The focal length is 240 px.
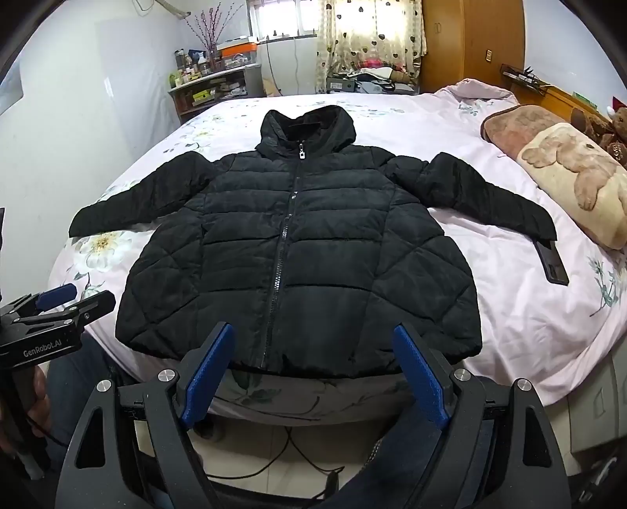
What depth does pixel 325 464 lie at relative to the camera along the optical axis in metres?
0.39

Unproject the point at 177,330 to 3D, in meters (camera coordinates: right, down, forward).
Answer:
(-0.146, 0.074, 0.227)

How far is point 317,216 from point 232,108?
1056 millimetres

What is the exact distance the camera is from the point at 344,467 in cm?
38.2

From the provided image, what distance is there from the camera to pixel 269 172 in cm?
44.3

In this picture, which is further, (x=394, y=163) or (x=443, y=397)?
(x=394, y=163)

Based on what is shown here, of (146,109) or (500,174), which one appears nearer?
(500,174)

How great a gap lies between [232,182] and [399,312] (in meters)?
0.36

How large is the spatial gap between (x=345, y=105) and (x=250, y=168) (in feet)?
2.46

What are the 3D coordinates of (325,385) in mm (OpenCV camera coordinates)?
(15, 140, 249)

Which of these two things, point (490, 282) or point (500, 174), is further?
point (500, 174)

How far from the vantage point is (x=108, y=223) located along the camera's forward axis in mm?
395

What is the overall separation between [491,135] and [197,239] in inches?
39.89

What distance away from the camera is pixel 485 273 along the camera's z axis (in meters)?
0.30

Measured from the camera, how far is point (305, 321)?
0.24m

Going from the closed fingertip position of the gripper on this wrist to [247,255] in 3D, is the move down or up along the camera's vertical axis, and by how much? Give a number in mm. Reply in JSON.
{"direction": "up", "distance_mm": 45}

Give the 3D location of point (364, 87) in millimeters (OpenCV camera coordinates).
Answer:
(399, -1326, 1433)

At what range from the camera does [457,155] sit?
55.2 centimetres

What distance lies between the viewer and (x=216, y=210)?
35.0 cm

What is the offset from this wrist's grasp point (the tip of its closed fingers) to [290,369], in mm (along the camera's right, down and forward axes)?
(-22, 67, 88)

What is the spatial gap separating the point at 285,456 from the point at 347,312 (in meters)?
0.43

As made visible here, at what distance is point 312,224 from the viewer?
0.35 metres

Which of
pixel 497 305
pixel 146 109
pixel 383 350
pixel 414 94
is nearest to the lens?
pixel 383 350

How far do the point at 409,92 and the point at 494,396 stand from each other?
6.610ft

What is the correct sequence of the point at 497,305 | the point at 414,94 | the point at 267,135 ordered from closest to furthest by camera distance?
1. the point at 497,305
2. the point at 267,135
3. the point at 414,94

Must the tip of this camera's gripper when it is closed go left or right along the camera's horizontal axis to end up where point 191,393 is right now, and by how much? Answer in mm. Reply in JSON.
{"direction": "left", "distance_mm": 43}

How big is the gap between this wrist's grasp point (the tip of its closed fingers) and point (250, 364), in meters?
0.12
